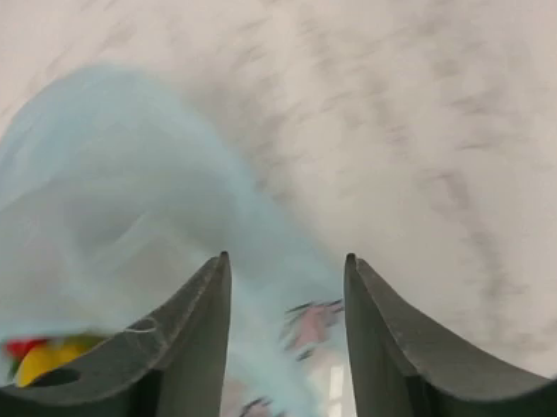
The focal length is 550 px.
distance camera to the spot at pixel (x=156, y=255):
332 mm
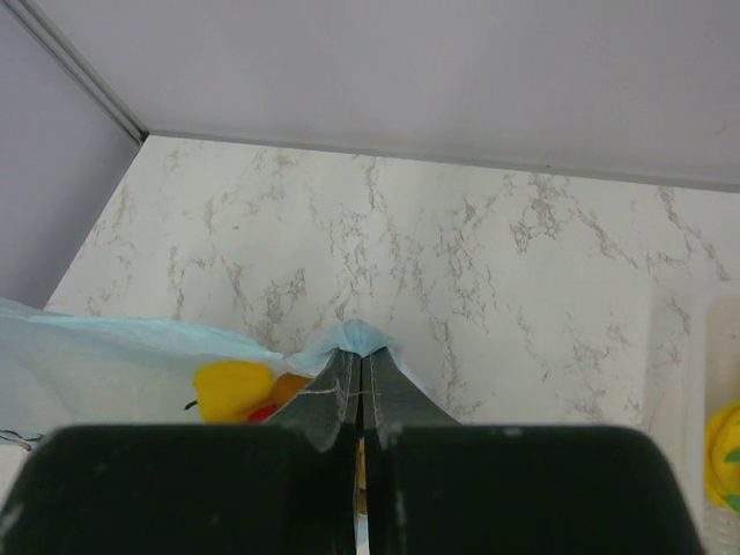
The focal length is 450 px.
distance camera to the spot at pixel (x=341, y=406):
85 mm
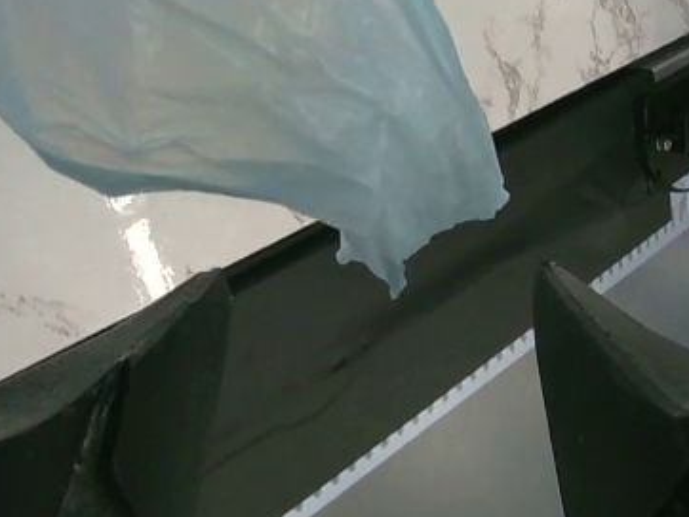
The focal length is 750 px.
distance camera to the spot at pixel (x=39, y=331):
272 mm
